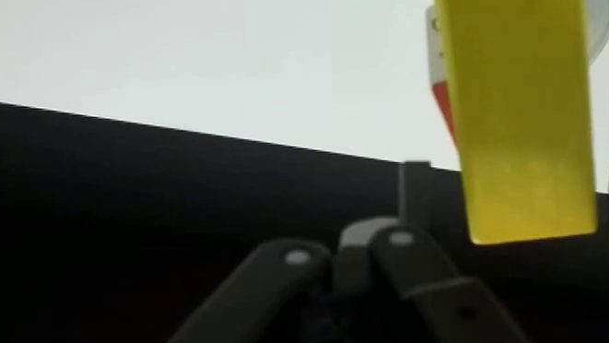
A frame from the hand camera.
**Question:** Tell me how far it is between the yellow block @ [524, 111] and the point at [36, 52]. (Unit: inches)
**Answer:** 11.3 in

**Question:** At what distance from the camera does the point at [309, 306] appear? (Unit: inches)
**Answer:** 4.6 in

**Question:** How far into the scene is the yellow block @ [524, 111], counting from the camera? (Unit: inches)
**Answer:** 5.5 in

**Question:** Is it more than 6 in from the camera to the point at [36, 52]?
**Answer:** Yes

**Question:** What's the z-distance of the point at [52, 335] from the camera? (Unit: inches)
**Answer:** 31.9 in

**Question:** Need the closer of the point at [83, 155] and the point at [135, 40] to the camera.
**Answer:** The point at [135, 40]

